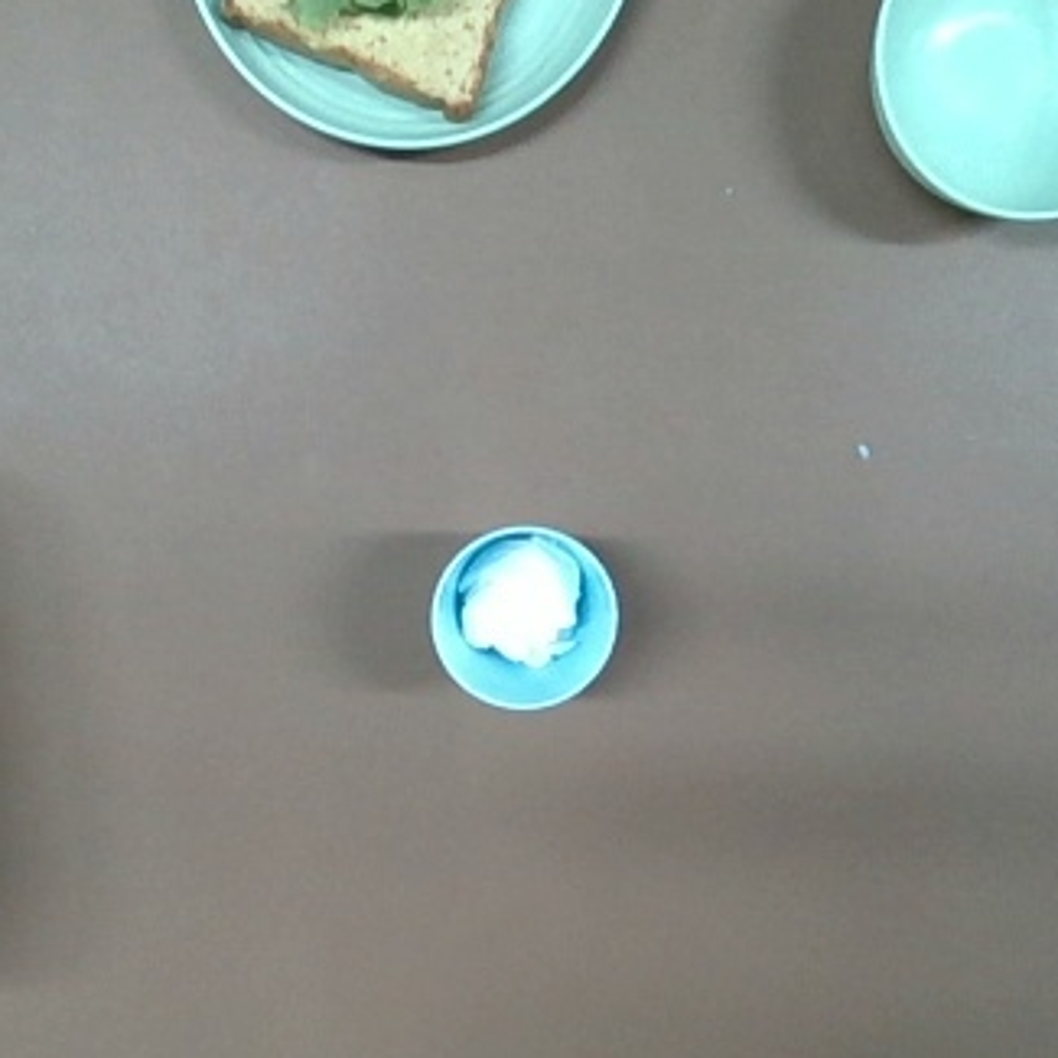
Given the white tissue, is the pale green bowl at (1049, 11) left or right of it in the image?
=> right
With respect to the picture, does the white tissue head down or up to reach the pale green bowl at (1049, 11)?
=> up
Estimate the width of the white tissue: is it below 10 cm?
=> yes
